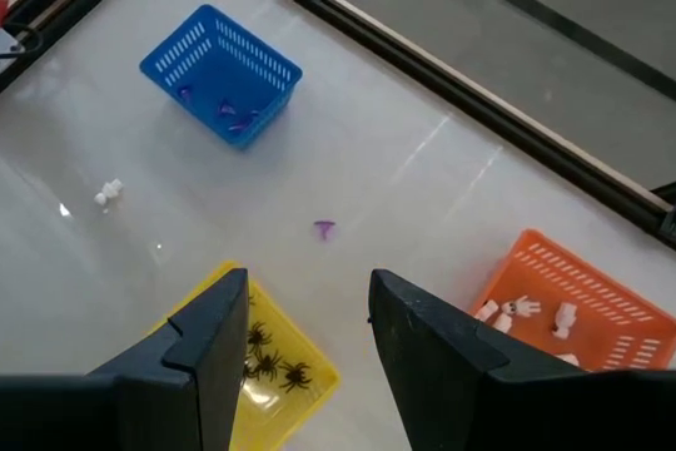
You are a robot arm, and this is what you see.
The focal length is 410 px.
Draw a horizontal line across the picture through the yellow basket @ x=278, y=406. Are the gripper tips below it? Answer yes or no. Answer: No.
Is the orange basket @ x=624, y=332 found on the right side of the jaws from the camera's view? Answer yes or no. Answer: Yes.
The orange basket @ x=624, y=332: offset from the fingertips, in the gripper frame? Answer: Right: 32 cm, down: 18 cm and forward: 23 cm.
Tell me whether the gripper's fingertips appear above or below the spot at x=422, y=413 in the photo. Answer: Above.
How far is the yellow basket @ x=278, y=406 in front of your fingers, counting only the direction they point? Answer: 21 cm.
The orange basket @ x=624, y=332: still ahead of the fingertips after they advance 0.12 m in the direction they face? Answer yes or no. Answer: Yes.
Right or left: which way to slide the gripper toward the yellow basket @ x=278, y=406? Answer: Left.
